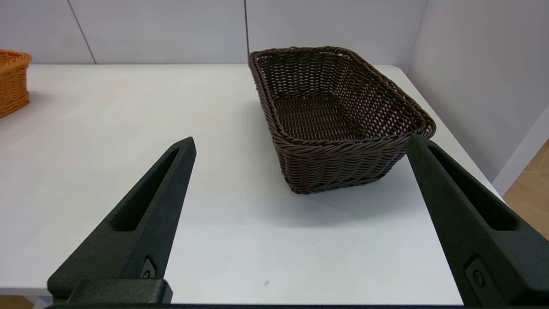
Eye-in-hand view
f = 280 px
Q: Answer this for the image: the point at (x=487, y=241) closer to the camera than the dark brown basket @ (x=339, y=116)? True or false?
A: True.
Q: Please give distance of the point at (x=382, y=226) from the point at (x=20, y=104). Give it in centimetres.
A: The distance of the point at (x=382, y=226) from the point at (x=20, y=104) is about 68.0 cm.
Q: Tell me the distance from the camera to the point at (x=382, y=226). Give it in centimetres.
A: In this image, the depth of the point at (x=382, y=226) is roughly 30.4 cm.
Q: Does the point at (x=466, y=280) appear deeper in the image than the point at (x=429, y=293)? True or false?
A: False.
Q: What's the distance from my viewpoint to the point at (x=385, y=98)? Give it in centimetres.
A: The scene depth at the point at (x=385, y=98) is 38.8 cm.
